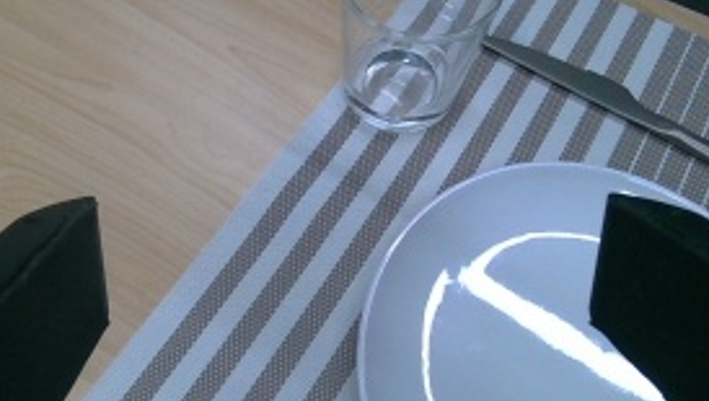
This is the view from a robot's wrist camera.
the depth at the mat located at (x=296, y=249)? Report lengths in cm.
28.4

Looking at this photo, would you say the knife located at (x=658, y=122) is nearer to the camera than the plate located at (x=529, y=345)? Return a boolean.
false

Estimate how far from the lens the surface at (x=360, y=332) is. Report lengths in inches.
9.8

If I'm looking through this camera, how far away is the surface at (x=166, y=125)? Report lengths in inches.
12.2

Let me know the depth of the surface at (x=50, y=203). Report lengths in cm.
28.5

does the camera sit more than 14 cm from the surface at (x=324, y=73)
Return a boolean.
true

